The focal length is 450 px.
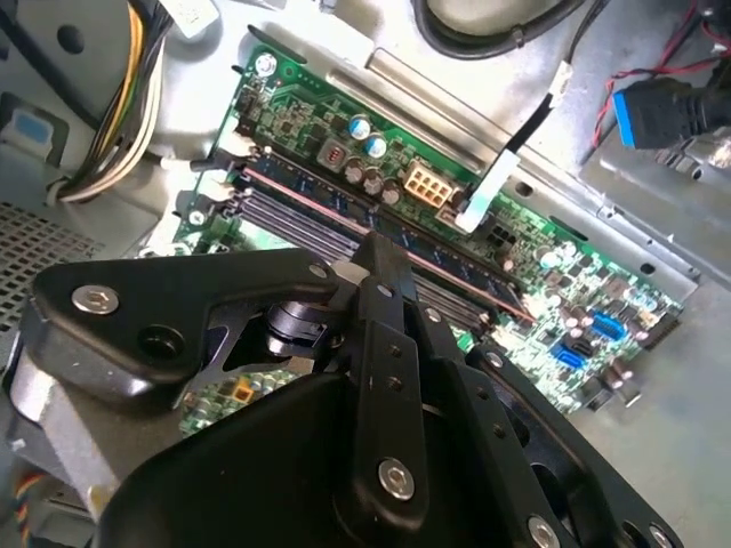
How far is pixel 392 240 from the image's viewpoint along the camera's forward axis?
17.4 centimetres

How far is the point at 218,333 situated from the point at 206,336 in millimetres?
16

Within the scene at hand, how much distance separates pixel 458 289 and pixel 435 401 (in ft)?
0.448

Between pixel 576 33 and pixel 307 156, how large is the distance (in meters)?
0.119

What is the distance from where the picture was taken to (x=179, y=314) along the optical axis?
0.249 ft

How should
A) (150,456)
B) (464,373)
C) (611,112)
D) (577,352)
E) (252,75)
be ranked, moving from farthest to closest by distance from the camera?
(577,352), (611,112), (252,75), (464,373), (150,456)

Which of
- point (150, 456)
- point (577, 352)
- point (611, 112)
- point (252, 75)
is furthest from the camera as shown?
point (577, 352)

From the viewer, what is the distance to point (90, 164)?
18.0 centimetres

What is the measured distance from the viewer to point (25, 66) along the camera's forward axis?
180 mm

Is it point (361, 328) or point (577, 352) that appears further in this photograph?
point (577, 352)

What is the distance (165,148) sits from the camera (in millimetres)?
195

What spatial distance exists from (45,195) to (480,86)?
18.6 centimetres

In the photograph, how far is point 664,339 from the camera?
0.787 ft

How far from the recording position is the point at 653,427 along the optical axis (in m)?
0.226

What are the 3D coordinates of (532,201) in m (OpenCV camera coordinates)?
(0.080, -0.034, 0.214)

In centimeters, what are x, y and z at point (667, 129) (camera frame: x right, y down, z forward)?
(10.3, -4.9, 15.2)

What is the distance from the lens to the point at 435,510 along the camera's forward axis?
0.068m

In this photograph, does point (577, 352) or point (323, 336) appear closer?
point (323, 336)

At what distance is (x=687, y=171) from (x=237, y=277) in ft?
0.503

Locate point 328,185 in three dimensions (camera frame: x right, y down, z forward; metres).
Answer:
(-0.015, -0.036, 0.187)

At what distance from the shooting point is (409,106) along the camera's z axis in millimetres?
192

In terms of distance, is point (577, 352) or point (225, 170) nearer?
point (225, 170)

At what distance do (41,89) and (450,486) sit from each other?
0.705 feet
